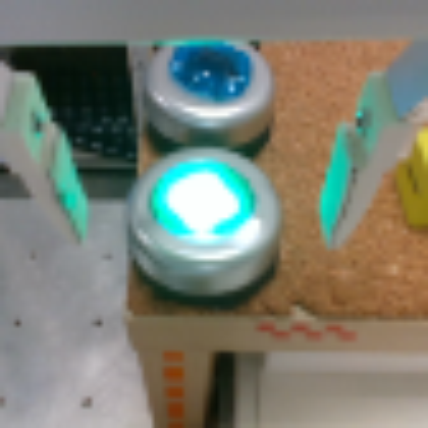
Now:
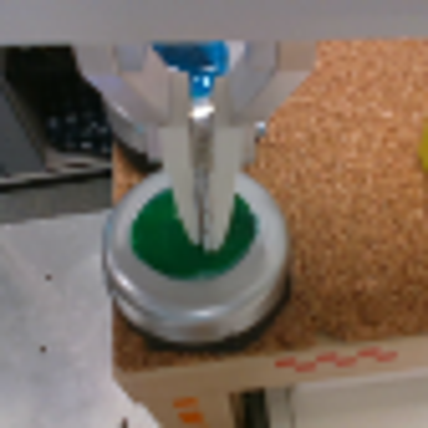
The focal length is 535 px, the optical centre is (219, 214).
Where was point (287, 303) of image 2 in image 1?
[273, 278]
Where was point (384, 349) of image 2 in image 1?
[347, 325]
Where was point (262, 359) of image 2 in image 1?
[245, 319]
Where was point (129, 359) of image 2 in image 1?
[136, 305]
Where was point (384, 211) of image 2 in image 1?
[362, 218]
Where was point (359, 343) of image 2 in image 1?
[327, 317]
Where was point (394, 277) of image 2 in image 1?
[363, 269]
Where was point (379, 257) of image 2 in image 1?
[352, 253]
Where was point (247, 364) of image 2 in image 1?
[232, 323]
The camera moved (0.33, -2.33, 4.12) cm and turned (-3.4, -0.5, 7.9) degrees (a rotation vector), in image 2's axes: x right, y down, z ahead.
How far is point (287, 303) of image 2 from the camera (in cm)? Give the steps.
In image 1: (273, 278)
Lens distortion: small
With the camera's turn undone = (273, 278) rotated by (3.4, 0.5, -7.9) degrees = (284, 238)
Parallax in y = 238 - 303 = -65 px
Pixels from centre = 238 - 214 = 24 px
Depth = (focal length * move down - pixels from centre * move ahead) / parallax = (535 * (-2.33) - 24 * 4.12) / (-65) = (-1246.55 - 98.88) / (-65) = -1345.43 / (-65) = 20.7 cm
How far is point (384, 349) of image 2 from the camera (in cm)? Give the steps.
In image 1: (347, 325)
Lens distortion: small
With the camera's turn undone = (347, 325) rotated by (3.4, 0.5, -7.9) degrees = (362, 274)
Parallax in y = 274 - 349 = -75 px
Pixels from centre = 274 - 214 = 60 px
Depth = (focal length * move down - pixels from centre * move ahead) / parallax = (535 * (-2.33) - 60 * 4.12) / (-75) = (-1246.55 - 247.2) / (-75) = -1493.75 / (-75) = 19.9 cm
